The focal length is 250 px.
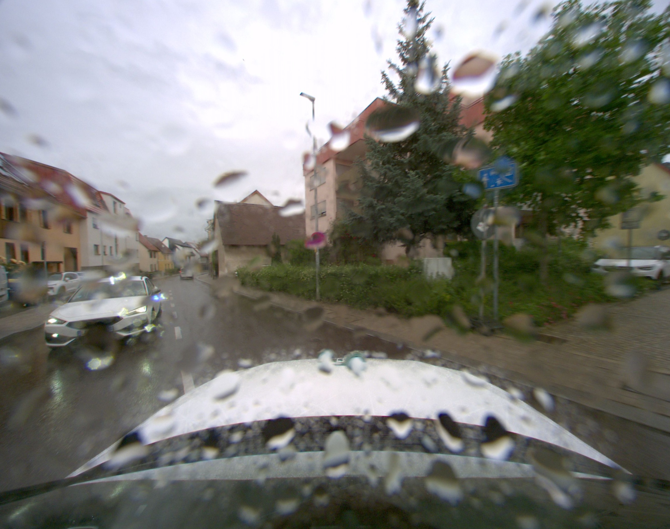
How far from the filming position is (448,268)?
7.46 meters

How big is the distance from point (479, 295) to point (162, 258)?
249ft

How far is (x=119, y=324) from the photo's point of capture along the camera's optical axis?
564 cm

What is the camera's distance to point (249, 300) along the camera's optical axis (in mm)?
18529

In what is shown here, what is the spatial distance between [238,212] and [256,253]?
591 cm

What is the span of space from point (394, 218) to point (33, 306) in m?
17.5

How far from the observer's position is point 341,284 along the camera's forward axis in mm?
8898

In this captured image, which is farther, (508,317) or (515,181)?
(508,317)

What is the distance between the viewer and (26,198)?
657 inches

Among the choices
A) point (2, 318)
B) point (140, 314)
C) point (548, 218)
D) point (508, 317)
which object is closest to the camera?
point (508, 317)

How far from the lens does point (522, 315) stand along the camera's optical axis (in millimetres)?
5104

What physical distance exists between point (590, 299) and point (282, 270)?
11.8 m

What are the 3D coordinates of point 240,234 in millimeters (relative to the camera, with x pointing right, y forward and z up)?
(-11275, 28367, 3240)

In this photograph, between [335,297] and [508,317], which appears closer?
[508,317]

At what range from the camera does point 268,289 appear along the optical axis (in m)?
15.3

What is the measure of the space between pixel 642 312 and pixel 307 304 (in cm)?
913

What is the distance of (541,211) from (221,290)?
97.0ft

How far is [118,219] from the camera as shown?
3457 cm

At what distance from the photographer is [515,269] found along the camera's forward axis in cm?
790

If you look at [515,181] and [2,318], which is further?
[2,318]

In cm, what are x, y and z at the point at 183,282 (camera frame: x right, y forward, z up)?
(-2356, 3787, -289)

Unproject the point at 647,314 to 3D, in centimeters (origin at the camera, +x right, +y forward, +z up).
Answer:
(699, 570, -115)

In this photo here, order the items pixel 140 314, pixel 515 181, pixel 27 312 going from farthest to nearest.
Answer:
pixel 27 312 > pixel 140 314 > pixel 515 181
